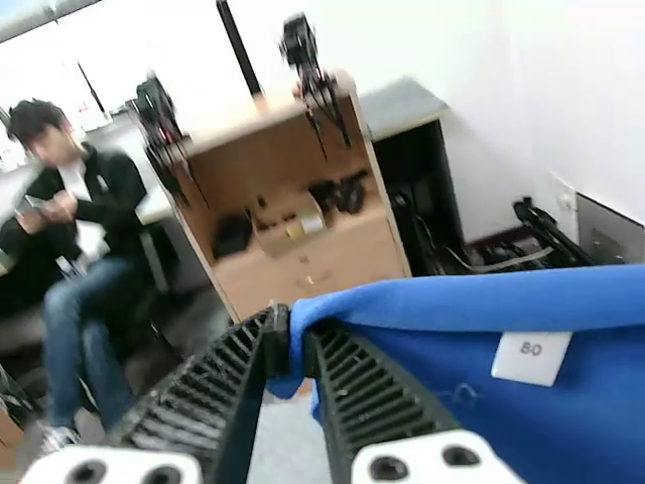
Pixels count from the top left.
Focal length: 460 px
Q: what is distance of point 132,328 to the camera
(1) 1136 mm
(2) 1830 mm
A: (2) 1830 mm
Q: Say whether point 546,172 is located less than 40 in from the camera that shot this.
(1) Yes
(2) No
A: (2) No
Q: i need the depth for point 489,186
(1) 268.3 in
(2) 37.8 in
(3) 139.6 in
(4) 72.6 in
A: (4) 72.6 in
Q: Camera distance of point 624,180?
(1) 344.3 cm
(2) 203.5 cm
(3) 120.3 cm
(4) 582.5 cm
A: (3) 120.3 cm
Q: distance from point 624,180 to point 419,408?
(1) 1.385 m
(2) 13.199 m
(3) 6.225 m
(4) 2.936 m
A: (1) 1.385 m
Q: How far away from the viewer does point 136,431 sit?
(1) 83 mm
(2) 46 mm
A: (1) 83 mm
